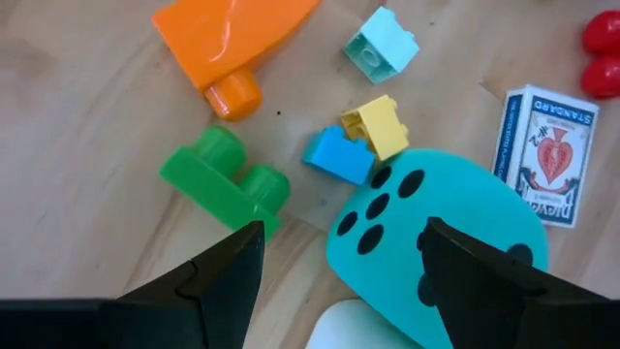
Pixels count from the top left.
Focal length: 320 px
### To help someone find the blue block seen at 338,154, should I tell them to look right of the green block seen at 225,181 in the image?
Yes

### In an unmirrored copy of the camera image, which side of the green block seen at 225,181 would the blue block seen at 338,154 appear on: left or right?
Right

